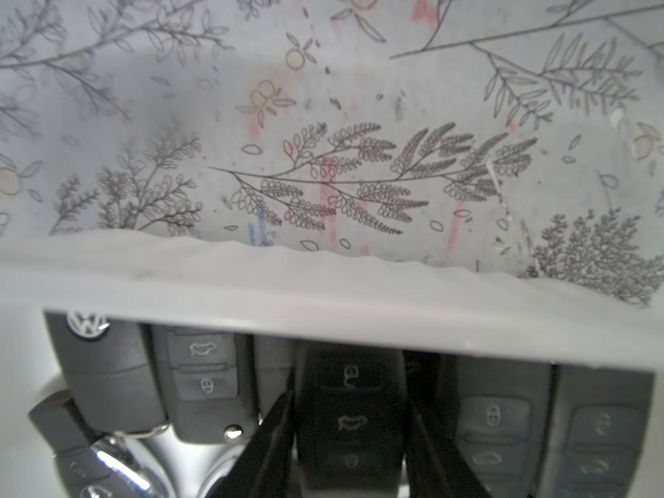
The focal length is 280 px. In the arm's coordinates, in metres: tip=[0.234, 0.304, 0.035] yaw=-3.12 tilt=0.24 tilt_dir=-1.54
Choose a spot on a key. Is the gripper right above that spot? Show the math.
Key: pixel (349, 414)
Where the gripper would land: (350, 408)
Error right in the picture ~ 0.000 m
Error up in the picture ~ 0.011 m, ignoring height (the point only appears below the landing spot because of the viewpoint)
Picture right, in the arm's axes = (cos(yaw), sin(yaw)) = (cos(-3.12), sin(-3.12)) = (-1.000, -0.022)
Picture up, in the arm's axes = (-sin(yaw), cos(yaw)) = (0.022, -1.000)
Move = error right * picture right + error up * picture up = 0.000 * (-1.000, -0.022) + 0.011 * (0.022, -1.000) = (0.000, -0.011) m
Goal = tip + move = (0.234, 0.304) + (0.000, -0.011) = (0.234, 0.293) m
Length of the move = sqrt(0.000**2 + (-0.011)**2) = 0.011 m
Lined up (within 0.02 m)? 0.011 < 0.02, so yes
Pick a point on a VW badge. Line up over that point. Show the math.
VW badge: pixel (88, 322)
Where the gripper would land: (350, 408)
Error right in the picture ~ -0.084 m
Error up in the picture ~ 0.029 m
Picture right, in the arm's axes = (cos(yaw), sin(yaw)) = (cos(-3.12), sin(-3.12)) = (-1.000, -0.022)
Picture up, in the arm's axes = (-sin(yaw), cos(yaw)) = (0.022, -1.000)
Move = error right * picture right + error up * picture up = -0.084 * (-1.000, -0.022) + 0.029 * (0.022, -1.000) = (0.085, -0.027) m
Goal = tip + move = (0.234, 0.304) + (0.085, -0.027) = (0.319, 0.277) m
Length of the move = sqrt(0.085**2 + (-0.027)**2) = 0.089 m
Already lined up (within 0.02 m)? 0.089 >= 0.02, so no
